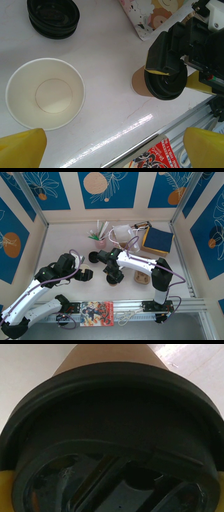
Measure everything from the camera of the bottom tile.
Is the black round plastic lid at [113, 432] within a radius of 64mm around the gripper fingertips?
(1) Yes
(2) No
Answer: 1
